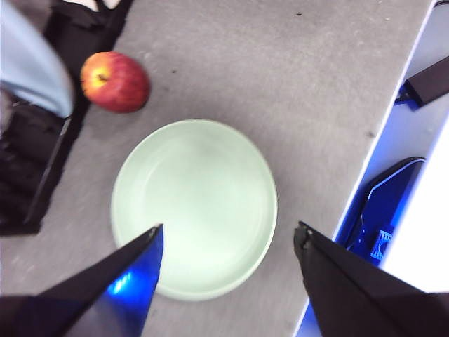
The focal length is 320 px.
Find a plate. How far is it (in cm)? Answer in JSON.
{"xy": [197, 178], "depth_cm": 38.1}
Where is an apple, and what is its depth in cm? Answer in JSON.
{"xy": [114, 81], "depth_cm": 35.8}
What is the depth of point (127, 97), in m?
0.367
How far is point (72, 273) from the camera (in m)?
0.425
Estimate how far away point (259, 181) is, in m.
0.353
